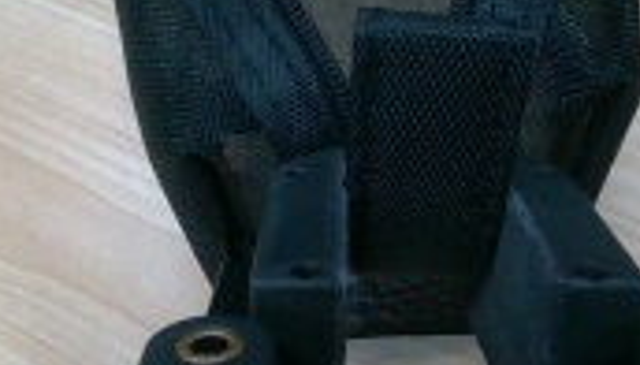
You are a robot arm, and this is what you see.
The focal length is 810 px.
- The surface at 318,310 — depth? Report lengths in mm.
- 74 millimetres
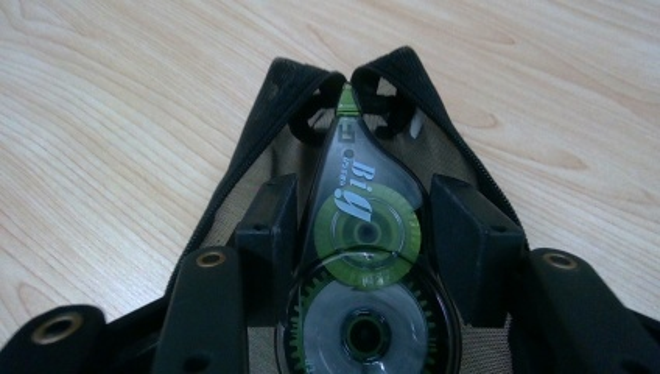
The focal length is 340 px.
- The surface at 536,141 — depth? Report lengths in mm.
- 190 millimetres
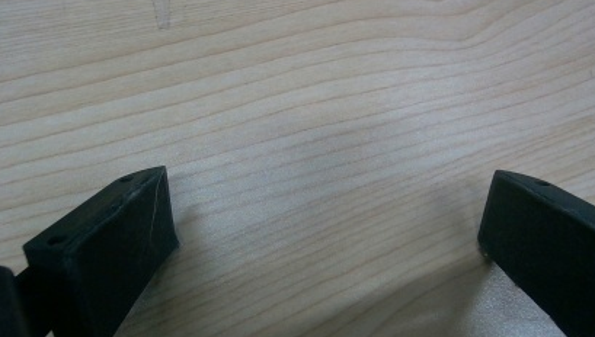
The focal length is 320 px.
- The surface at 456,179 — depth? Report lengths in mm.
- 107 millimetres
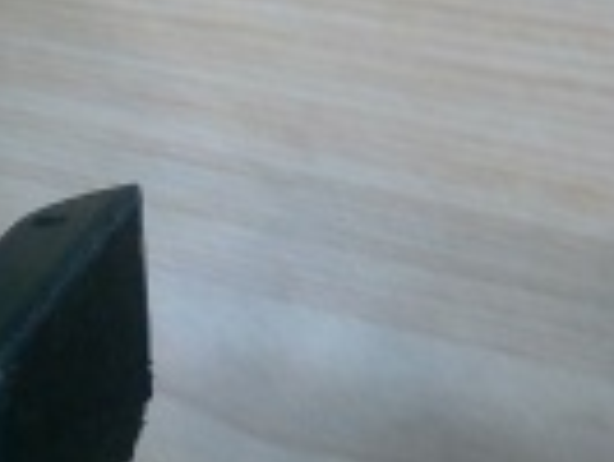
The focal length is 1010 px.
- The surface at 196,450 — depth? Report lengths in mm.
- 132 millimetres
